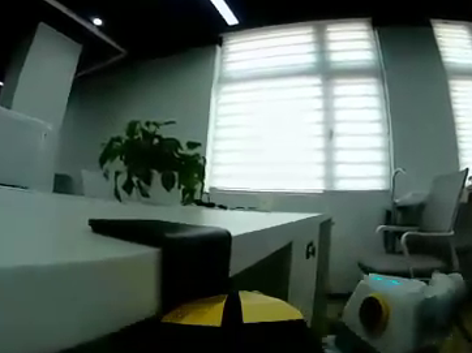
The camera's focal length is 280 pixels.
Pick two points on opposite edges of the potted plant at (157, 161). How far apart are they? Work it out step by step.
Physical size ≈ 40.5 cm
Opposite edges: (99, 158), (205, 164)
Size in pixels = √((205 - 99)² + (164 - 158)²) = 106 px
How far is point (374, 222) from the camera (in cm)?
208.1
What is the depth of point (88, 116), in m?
3.73
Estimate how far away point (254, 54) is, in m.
2.92
